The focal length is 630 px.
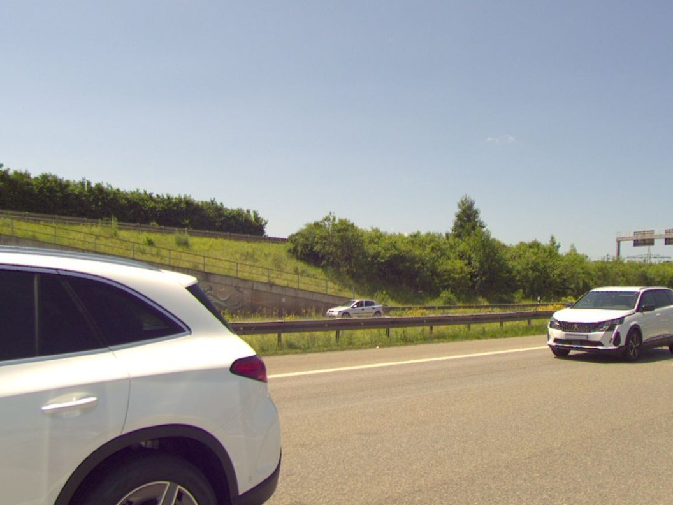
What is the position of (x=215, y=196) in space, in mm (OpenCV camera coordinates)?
(-12911, -5738, 67369)

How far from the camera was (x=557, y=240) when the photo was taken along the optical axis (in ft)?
234

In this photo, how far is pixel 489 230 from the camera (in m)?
59.6

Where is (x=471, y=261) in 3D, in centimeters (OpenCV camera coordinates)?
(1302, 86, 6167)

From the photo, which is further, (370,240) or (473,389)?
(370,240)

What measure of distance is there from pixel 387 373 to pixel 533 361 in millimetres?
3731

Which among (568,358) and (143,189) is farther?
(143,189)

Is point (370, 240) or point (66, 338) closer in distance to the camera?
point (66, 338)

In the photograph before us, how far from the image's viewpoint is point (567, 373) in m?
11.5

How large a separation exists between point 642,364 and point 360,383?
6.66 meters

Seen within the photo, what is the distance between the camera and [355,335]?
58.6ft

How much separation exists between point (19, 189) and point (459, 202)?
42251 millimetres

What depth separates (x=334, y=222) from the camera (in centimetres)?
5112

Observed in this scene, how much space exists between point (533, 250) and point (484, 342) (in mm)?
50748

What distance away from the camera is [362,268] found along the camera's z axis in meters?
53.8

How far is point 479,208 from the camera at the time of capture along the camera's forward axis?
66264mm

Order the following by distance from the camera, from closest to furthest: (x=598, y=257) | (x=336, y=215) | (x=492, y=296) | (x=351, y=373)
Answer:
(x=351, y=373), (x=336, y=215), (x=492, y=296), (x=598, y=257)

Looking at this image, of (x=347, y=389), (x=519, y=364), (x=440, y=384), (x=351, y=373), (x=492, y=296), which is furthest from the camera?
(x=492, y=296)

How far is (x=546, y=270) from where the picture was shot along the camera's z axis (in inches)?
2573

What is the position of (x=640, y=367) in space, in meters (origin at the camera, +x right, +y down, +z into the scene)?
(5.88, 2.15, 12.41)

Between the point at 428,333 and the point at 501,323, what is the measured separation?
4.76 m

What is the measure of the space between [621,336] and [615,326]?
26 centimetres

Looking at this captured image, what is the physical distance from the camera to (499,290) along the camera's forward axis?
205 ft
